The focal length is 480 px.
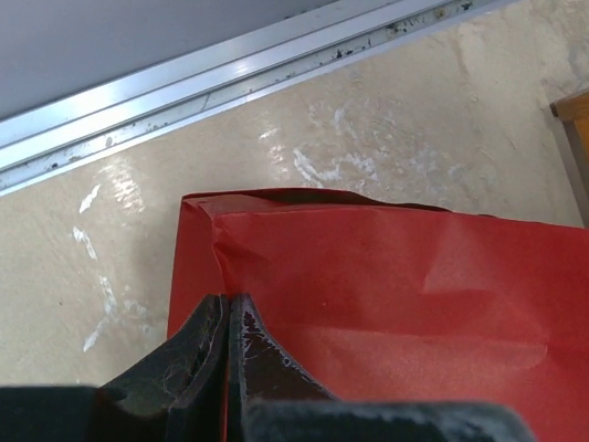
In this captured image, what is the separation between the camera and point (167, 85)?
251 mm

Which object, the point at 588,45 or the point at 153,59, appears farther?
the point at 588,45

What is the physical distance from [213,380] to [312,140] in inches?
7.02

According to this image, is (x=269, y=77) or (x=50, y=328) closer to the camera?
(x=50, y=328)

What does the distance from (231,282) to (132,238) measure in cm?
8.2

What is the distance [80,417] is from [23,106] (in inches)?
10.15

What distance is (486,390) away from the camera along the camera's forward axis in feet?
0.654

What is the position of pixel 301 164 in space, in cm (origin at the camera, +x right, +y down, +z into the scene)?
(0.3, -2.9, 24.3)

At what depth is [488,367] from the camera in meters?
0.201

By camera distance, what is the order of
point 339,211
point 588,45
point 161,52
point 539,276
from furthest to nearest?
1. point 588,45
2. point 161,52
3. point 539,276
4. point 339,211

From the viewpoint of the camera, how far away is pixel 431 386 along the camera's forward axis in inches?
7.58

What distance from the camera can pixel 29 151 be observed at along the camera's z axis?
228 millimetres

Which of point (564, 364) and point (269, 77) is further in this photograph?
point (269, 77)

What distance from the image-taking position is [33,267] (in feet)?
0.683

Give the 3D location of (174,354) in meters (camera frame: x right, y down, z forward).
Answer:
(-0.024, 0.026, 0.091)

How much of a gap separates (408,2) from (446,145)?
94mm

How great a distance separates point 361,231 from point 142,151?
0.112 metres

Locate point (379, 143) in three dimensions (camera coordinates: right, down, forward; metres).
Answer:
(0.044, -0.041, 0.254)

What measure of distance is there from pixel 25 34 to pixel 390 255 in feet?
0.623

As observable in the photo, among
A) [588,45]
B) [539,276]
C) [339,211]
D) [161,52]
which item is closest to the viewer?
[339,211]

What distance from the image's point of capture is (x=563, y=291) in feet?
0.674

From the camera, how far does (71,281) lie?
0.212 meters

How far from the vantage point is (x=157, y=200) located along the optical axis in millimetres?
223
